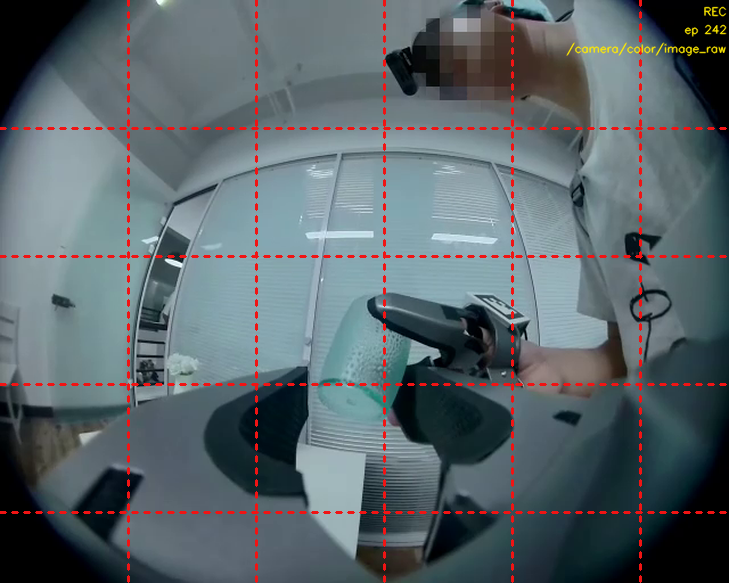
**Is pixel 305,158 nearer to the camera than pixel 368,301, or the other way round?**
Looks like pixel 368,301.

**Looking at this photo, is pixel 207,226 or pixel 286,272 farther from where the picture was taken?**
Pixel 207,226 is further away.

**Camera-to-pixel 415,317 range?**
Maybe 12.8 centimetres.

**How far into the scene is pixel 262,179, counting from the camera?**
Pixel 262,179 sits about 104.4 centimetres away.

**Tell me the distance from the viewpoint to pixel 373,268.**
Looks like 77.4 centimetres.

